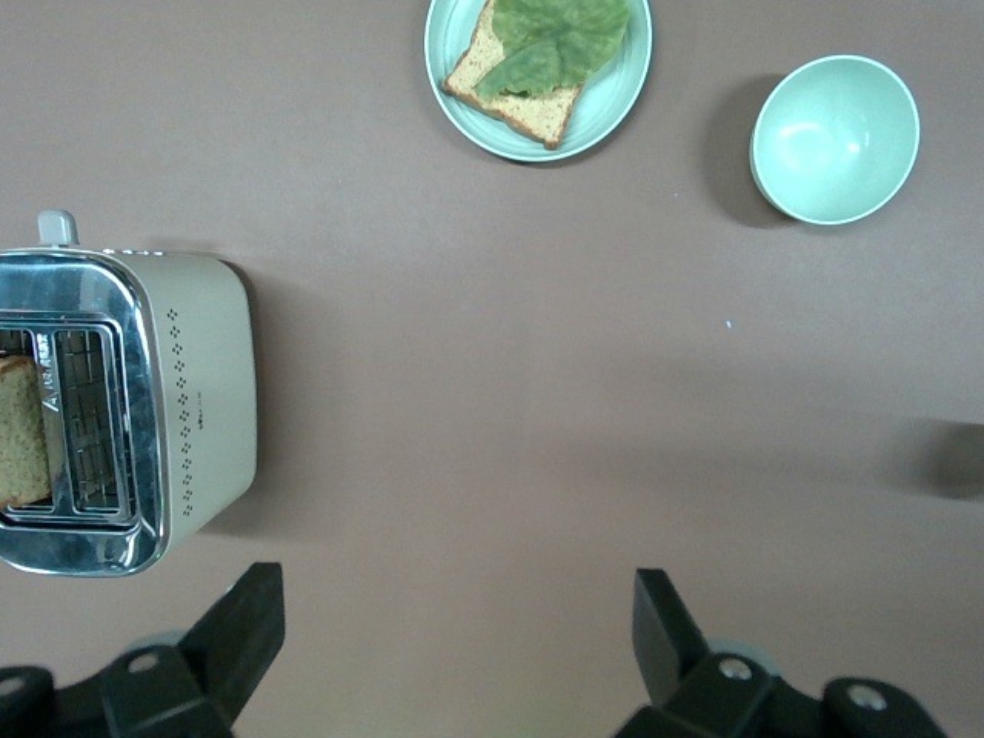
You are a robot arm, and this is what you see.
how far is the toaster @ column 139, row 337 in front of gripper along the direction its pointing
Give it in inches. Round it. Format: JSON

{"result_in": 10}

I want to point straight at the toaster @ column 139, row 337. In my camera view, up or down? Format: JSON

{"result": "up"}

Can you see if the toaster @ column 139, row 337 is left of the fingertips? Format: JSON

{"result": true}

